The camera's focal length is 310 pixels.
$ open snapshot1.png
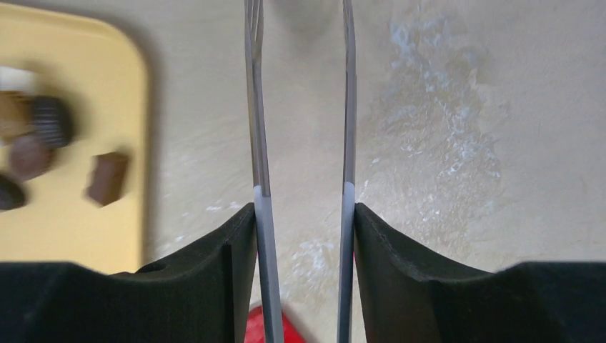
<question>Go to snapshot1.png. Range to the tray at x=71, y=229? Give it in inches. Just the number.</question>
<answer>9.6</answer>
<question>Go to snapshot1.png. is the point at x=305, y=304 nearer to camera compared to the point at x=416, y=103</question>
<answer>No.</answer>
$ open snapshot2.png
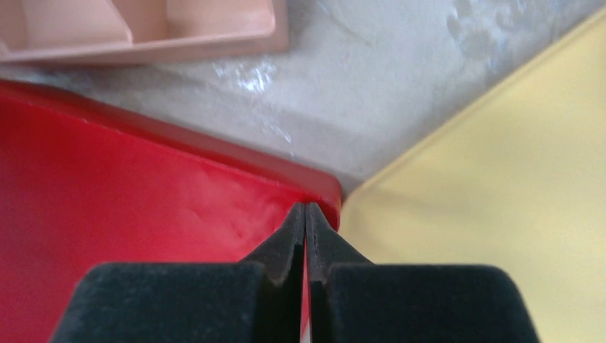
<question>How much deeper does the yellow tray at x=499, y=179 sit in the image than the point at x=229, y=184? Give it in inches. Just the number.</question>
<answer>1.7</answer>
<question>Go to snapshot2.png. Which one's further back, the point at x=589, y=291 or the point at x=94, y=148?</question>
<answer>point at x=589, y=291</answer>
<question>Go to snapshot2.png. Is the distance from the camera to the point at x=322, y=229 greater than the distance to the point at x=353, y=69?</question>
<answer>No.</answer>
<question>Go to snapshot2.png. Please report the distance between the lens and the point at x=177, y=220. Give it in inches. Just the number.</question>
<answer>6.4</answer>
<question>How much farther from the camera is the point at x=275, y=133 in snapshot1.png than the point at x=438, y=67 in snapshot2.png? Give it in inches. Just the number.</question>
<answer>1.5</answer>
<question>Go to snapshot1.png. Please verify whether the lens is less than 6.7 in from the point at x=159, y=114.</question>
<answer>No.</answer>
